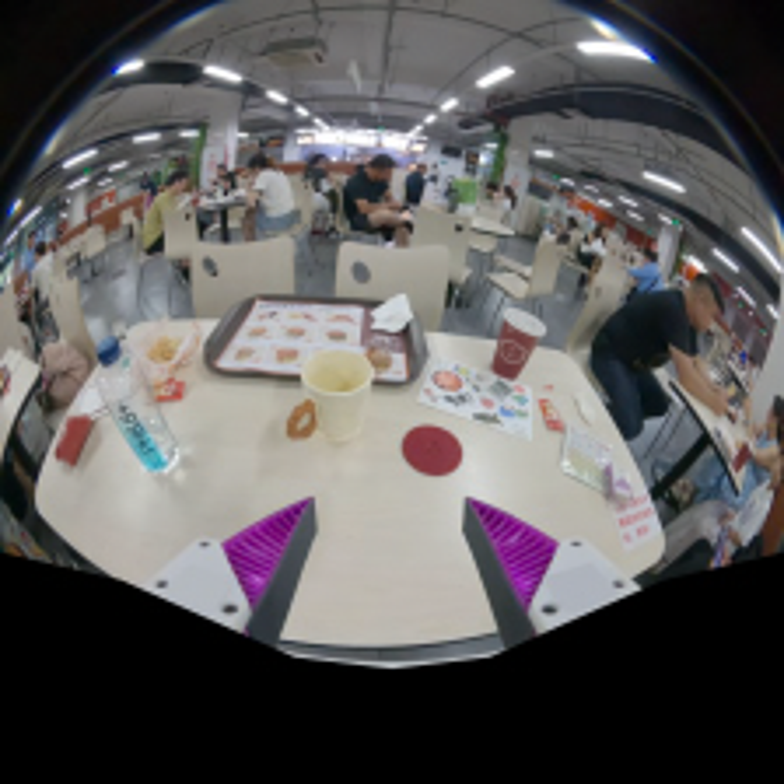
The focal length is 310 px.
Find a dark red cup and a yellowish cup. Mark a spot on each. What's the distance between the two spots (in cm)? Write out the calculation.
Dark red cup: at (519, 334), depth ≈ 51.7 cm
Yellowish cup: at (334, 376), depth ≈ 42.8 cm
Offset in the image plane ≈ 32.3 cm
Depth offset = 51.7 − 42.8 = 8.9 cm
Total distance = √(offset in the image plane² + depth offset²) = √(32.3² + 8.9²) = 33.5 cm
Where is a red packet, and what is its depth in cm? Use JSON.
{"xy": [554, 421], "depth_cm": 51.7}
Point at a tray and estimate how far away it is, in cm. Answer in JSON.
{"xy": [411, 337], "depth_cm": 60.4}
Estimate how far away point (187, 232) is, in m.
1.581
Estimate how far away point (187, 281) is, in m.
2.213
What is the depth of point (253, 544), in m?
0.096
